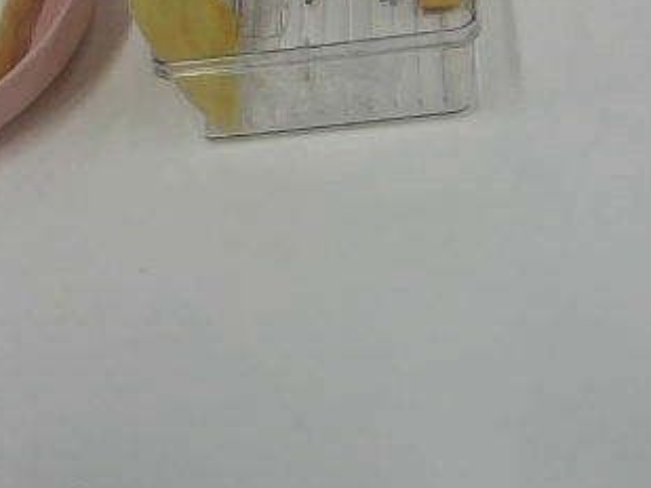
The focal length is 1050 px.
Question: Is the spot at pixel (x=531, y=93) at less than 300 millimeters from the camera?
Answer: Nope

Question: Find the depth of the spot at pixel (x=49, y=318). In millimeters, please. Leave out the unit.
Answer: 413

Question: Estimate depth: the spot at pixel (x=36, y=15). In millimeters, please. Leave out the unit.
Answer: 514

Question: Is it the case that the spot at pixel (x=618, y=444) is closer to the camera than the spot at pixel (x=510, y=87)?
Answer: Yep

Question: Which is further into the scene, the spot at pixel (x=41, y=72) or the spot at pixel (x=418, y=364)?
Answer: spot at pixel (x=41, y=72)

